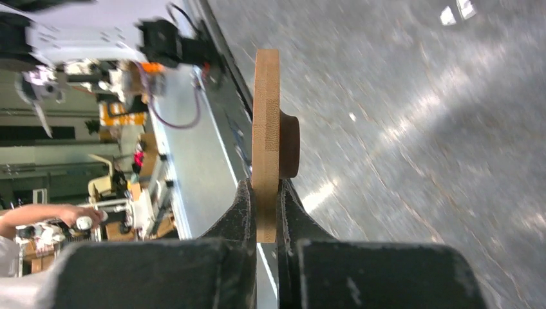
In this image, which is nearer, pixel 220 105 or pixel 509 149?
pixel 509 149

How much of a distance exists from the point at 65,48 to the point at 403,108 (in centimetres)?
59.1

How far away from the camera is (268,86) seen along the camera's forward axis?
0.405 ft

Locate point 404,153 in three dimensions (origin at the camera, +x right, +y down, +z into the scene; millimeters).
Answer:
(138, -2, 289)

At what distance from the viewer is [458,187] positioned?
0.25 metres

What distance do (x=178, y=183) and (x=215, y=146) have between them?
12.09 inches

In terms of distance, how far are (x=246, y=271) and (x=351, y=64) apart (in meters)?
0.33

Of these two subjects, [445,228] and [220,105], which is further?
[220,105]

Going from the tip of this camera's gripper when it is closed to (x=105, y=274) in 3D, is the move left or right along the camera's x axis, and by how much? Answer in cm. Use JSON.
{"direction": "left", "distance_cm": 1.7}

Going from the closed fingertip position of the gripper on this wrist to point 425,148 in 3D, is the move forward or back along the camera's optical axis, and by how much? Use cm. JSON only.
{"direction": "forward", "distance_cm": 12.2}

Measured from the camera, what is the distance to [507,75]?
0.22 meters

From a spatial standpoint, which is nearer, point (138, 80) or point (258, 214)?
point (258, 214)

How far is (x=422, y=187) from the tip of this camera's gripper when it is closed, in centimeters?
19.9

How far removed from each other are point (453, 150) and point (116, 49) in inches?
23.27

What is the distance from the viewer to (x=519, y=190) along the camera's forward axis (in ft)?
0.71

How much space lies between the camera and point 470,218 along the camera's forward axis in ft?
0.80

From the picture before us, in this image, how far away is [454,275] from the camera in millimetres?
32

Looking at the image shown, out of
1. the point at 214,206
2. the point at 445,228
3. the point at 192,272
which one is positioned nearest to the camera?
the point at 192,272

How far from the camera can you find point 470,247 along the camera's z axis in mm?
244

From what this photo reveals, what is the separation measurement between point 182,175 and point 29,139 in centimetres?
607.3

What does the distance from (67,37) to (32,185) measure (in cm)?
658.6

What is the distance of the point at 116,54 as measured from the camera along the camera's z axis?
0.55 metres

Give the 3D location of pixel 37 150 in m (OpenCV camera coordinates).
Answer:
(-4.511, -0.094, 5.287)

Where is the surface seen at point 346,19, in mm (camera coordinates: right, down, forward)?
(91, -167, 339)

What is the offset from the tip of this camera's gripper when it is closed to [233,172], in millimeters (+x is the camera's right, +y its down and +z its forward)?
(-79, 18, 438)

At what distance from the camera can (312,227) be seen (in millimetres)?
86

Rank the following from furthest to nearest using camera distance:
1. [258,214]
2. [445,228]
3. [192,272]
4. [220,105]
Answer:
[220,105], [445,228], [258,214], [192,272]
